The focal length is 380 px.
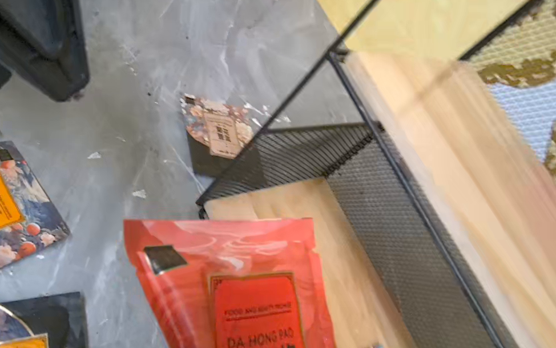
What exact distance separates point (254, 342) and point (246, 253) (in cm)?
2.7

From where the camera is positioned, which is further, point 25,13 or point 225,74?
point 225,74

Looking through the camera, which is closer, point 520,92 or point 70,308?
point 70,308

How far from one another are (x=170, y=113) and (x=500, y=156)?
9.94 inches

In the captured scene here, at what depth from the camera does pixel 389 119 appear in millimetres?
203

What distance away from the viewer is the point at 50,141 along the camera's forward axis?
0.864 ft

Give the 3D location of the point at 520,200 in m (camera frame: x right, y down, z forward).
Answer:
(0.133, 0.016, 0.247)

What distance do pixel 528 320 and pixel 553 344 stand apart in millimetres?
16

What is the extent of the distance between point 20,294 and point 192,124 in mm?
208

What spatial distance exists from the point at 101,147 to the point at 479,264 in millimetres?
254

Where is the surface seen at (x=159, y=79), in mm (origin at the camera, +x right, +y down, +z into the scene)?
(-116, -84, 369)

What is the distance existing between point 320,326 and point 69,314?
0.16 metres

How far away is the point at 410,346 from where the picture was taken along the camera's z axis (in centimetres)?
36.7

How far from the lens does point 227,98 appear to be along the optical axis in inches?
16.42

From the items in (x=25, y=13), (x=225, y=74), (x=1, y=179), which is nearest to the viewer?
(x=25, y=13)

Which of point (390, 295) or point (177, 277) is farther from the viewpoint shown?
point (390, 295)

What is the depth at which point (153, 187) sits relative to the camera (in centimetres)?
29.9

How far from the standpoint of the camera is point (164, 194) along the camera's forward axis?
0.992 feet

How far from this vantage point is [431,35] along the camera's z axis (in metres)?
0.60

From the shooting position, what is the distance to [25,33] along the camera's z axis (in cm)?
10.5

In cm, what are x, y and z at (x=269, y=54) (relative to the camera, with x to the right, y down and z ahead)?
(-1.7, -13.9, 51.5)

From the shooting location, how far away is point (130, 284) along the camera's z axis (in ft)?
0.81

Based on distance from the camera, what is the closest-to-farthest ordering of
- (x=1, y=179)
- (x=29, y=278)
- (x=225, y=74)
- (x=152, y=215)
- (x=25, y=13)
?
(x=25, y=13)
(x=29, y=278)
(x=1, y=179)
(x=152, y=215)
(x=225, y=74)
